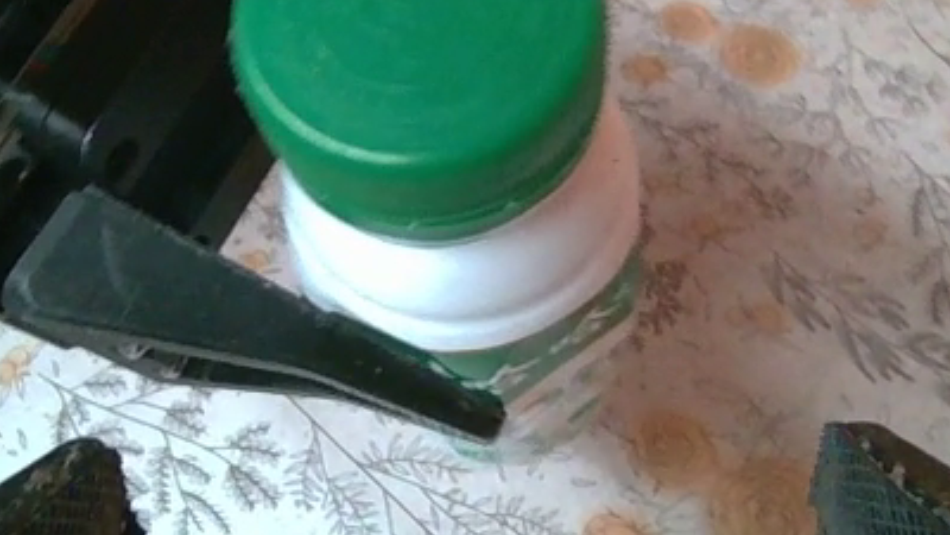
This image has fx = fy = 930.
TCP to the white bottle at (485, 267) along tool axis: 1 in.
